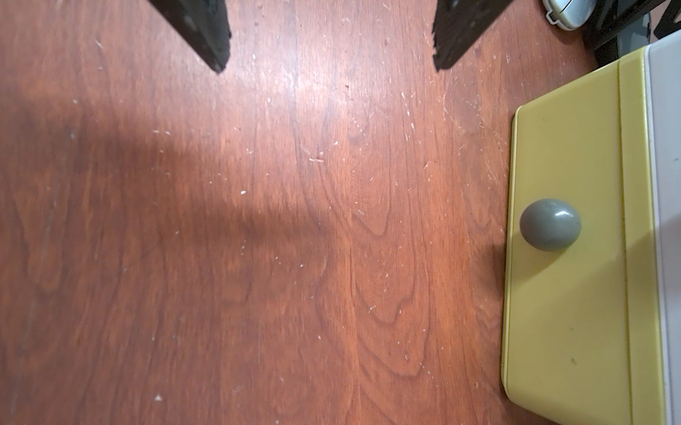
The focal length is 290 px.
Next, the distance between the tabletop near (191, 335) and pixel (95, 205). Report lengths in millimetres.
58 millimeters

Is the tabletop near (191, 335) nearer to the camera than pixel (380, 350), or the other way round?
the tabletop near (191, 335)

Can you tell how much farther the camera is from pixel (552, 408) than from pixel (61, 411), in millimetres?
65 millimeters

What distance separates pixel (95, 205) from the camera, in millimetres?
104 millimeters

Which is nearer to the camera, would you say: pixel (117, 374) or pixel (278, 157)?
pixel (117, 374)

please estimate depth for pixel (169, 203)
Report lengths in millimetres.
115 millimeters

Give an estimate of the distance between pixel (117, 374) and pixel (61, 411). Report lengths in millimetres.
17 millimeters

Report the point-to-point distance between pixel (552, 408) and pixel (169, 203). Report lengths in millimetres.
212 millimeters

